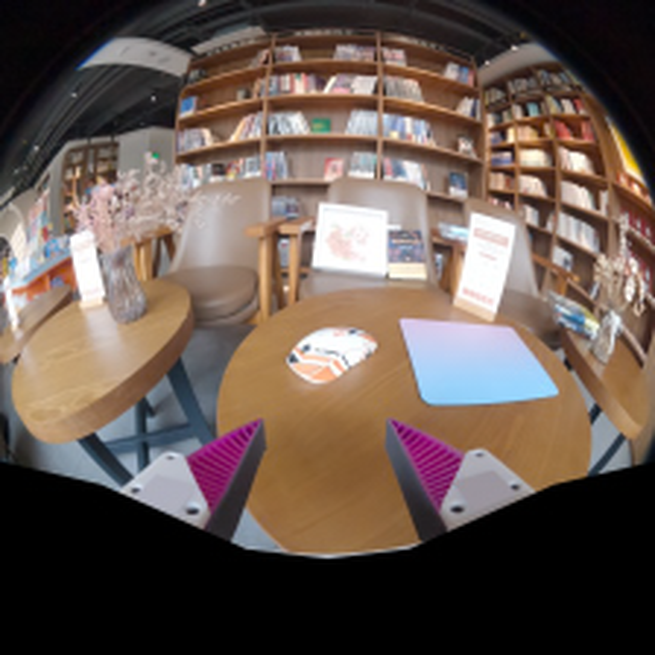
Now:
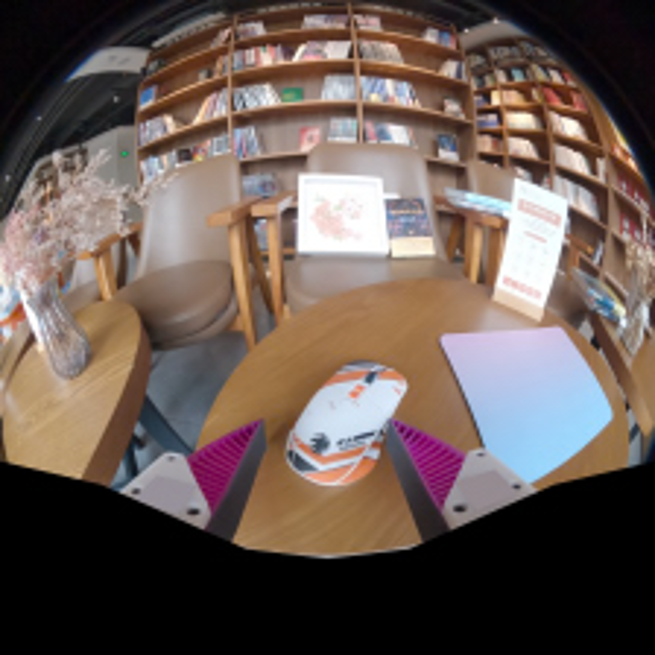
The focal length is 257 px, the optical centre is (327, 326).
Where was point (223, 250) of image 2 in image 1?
[251, 258]
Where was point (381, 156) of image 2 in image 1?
[390, 192]
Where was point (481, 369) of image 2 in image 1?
[425, 339]
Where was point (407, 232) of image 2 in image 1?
[404, 258]
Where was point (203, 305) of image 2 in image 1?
[232, 297]
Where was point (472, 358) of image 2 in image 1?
[420, 332]
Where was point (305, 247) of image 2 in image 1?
[319, 263]
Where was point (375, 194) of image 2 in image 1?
[380, 225]
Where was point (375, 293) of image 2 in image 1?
[362, 293]
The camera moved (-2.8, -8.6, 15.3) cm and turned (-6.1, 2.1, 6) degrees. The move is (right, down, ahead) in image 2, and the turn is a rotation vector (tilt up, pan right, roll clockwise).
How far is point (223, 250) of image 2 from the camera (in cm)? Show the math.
Same point in image 1: (251, 258)
Lens distortion: too large to triangulate
Depth ≈ 84.2 cm
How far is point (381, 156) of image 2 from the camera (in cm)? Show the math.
Same point in image 1: (390, 192)
Lens distortion: too large to triangulate
Depth ≈ 76.2 cm
